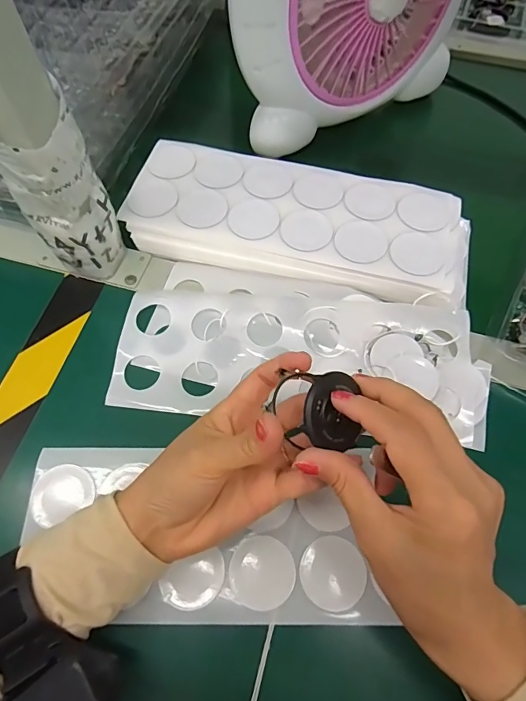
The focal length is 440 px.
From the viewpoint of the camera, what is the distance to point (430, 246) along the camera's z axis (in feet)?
1.177

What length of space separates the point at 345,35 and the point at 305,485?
15.36 inches

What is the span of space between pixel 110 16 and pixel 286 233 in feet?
1.033

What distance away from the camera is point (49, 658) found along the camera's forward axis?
225 mm

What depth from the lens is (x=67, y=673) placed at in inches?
8.36

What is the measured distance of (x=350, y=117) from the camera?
0.468 m

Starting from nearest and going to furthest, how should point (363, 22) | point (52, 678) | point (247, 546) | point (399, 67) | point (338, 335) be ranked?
point (52, 678), point (247, 546), point (338, 335), point (363, 22), point (399, 67)

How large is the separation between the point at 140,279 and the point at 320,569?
273 mm

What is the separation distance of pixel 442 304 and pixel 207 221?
0.207 m

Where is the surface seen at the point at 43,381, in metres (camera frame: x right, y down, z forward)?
(-0.174, 0.025, 0.346)

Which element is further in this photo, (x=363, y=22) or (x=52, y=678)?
(x=363, y=22)

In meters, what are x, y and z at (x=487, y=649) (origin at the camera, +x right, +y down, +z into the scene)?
(0.102, 0.135, 0.198)

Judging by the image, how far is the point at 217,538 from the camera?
24.4 centimetres

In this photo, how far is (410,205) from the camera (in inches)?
14.84

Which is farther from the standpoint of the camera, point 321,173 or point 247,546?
point 321,173

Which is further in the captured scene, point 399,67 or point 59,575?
point 399,67

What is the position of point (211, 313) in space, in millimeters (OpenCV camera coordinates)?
(-43, -31, 362)

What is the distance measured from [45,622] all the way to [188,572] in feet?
0.284

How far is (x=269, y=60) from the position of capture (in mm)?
375

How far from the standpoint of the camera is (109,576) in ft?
0.768

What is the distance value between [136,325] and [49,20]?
35.7 centimetres

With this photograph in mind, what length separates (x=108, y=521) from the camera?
0.780 ft

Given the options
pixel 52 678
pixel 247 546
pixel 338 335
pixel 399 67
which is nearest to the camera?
pixel 52 678
